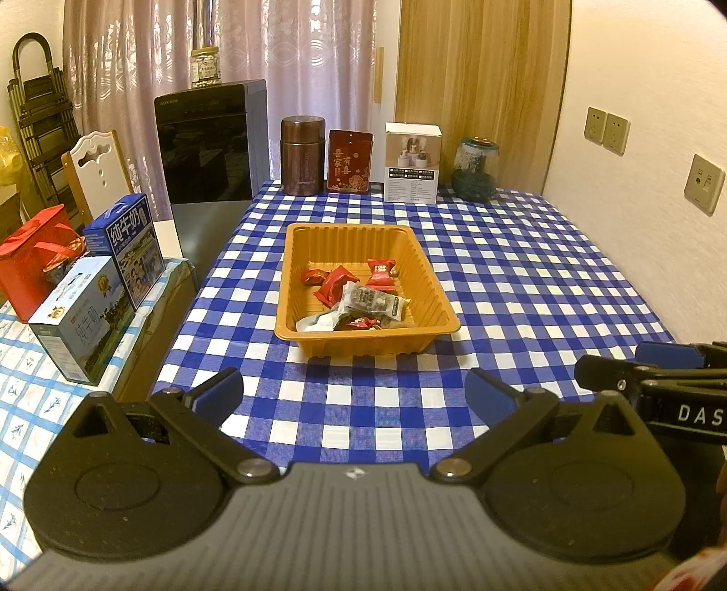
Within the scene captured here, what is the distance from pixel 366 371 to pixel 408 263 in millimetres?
213

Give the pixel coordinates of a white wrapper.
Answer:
(318, 322)

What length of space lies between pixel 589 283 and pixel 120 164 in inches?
70.43

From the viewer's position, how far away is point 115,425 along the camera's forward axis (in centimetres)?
6.3

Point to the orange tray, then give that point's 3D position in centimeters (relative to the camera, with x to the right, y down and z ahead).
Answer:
(291, 255), at (-9.1, -4.7, 48.9)

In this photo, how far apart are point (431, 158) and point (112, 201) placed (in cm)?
132.3

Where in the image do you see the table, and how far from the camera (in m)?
(523, 282), 0.568 m

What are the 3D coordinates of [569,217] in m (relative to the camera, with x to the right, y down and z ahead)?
(0.621, -0.203, 0.821)

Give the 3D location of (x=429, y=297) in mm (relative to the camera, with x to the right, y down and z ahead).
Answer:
(103, 14, 454)

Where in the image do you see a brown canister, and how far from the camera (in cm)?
[302, 155], 77.8 cm

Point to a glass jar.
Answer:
[475,171]

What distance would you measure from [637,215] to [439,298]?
557 mm

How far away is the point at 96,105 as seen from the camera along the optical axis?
1382mm

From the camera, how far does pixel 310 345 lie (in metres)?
0.393

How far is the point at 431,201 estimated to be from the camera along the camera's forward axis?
2.691 ft

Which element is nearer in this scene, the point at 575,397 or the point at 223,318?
the point at 575,397

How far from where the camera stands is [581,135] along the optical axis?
708 mm

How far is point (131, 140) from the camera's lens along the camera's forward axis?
1.586 metres

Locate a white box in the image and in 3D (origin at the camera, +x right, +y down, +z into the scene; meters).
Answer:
[412, 162], at (0.141, -0.299, 0.763)

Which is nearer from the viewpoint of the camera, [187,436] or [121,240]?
[187,436]

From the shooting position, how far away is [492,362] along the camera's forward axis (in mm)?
419

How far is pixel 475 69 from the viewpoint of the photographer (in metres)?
0.733

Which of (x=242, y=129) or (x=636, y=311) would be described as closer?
(x=636, y=311)
